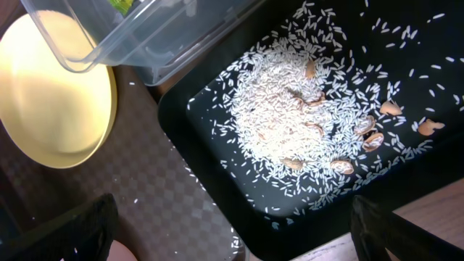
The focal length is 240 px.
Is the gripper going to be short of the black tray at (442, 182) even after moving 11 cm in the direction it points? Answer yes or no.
no
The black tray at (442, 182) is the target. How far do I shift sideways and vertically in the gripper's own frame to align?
It's 15.1 cm to the right and 3.2 cm down in the gripper's frame.
